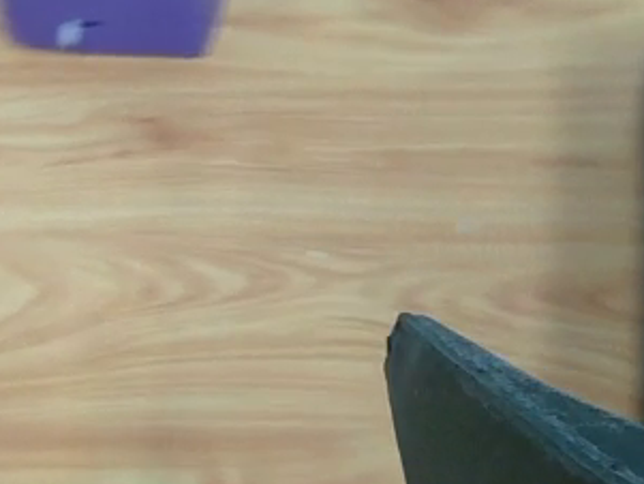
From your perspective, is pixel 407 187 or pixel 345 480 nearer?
pixel 345 480

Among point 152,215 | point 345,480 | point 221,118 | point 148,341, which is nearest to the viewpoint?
point 345,480

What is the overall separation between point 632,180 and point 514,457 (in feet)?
1.118

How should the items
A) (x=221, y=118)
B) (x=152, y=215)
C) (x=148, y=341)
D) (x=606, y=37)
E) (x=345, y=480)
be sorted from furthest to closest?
1. (x=606, y=37)
2. (x=221, y=118)
3. (x=152, y=215)
4. (x=148, y=341)
5. (x=345, y=480)

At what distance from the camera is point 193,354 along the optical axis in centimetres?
37.1

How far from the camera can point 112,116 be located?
433 mm

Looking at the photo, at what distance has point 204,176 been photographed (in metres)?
0.417

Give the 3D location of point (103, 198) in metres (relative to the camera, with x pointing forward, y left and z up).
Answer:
(0.408, 0.099, 0.020)

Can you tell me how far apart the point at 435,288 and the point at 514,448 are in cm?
28.6

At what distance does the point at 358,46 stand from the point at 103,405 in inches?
8.57

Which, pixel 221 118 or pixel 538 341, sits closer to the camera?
pixel 538 341

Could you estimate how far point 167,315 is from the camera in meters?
0.378

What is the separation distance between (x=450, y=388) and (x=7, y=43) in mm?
391

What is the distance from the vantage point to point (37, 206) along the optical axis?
0.403 metres

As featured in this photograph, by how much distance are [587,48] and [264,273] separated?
196mm

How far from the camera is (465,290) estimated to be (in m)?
0.394

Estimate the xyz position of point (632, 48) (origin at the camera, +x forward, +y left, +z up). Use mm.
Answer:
(470, -142, 91)

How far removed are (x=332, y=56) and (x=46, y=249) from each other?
0.169 m

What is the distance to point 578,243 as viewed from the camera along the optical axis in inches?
16.12

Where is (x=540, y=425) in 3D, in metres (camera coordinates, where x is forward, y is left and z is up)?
(0.106, -0.023, -0.020)

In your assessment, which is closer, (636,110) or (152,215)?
(152,215)

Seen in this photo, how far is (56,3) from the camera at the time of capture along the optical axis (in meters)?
0.429

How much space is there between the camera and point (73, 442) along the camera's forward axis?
1.140 ft
